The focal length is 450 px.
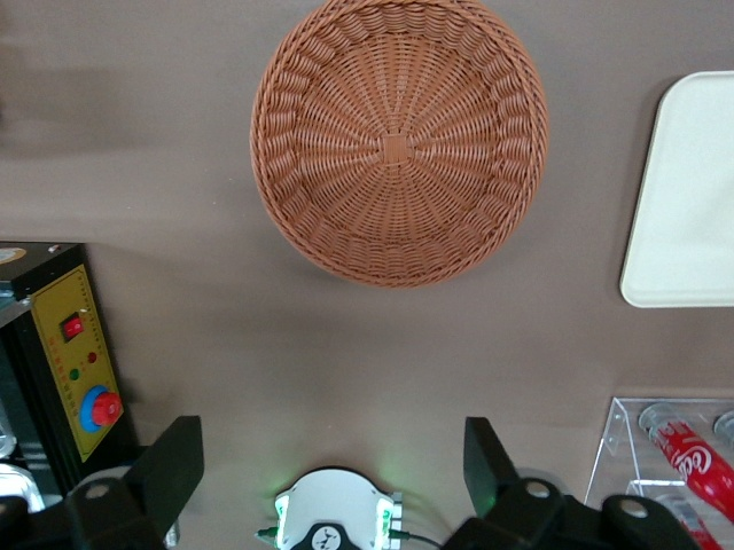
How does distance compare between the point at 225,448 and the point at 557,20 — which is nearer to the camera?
the point at 557,20

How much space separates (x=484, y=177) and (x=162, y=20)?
0.37 metres

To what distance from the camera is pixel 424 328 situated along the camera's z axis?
0.58 meters

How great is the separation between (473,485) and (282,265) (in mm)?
447

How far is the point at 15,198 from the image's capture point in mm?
526

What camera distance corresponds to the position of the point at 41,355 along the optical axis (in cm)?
47.7

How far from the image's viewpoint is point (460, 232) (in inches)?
19.78

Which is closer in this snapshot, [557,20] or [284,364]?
[557,20]

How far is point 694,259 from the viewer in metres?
0.53

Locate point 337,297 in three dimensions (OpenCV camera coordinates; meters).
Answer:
(-0.041, 0.021, 0.567)

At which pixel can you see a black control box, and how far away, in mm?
[63, 367], 509 mm

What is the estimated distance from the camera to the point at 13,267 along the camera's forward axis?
1.544 ft

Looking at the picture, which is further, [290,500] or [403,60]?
[290,500]

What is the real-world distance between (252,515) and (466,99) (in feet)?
2.31

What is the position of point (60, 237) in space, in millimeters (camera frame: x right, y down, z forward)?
(-382, -53, 545)

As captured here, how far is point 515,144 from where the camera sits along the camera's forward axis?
1.479 feet

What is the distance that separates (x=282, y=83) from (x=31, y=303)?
34.5cm

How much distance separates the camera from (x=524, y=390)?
24.29 inches
